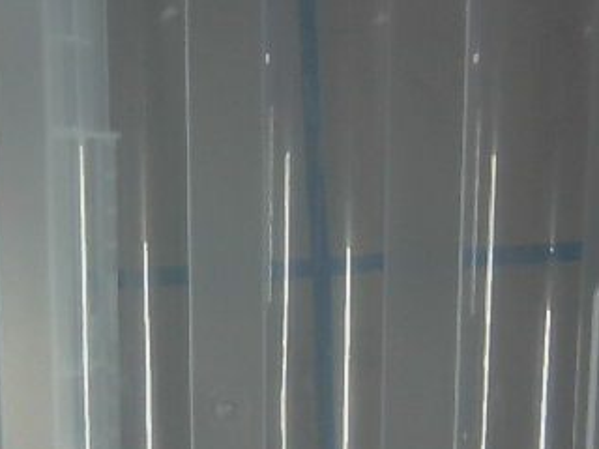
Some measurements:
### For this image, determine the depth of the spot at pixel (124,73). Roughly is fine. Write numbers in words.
forty-four centimetres

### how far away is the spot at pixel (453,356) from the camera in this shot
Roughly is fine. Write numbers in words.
forty-seven centimetres

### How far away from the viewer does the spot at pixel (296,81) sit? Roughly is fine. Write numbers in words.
forty-five centimetres

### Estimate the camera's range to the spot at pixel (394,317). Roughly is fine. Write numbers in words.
forty-six centimetres

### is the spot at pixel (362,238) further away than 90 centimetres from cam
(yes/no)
no

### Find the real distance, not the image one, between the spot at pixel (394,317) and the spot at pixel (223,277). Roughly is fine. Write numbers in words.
nine centimetres

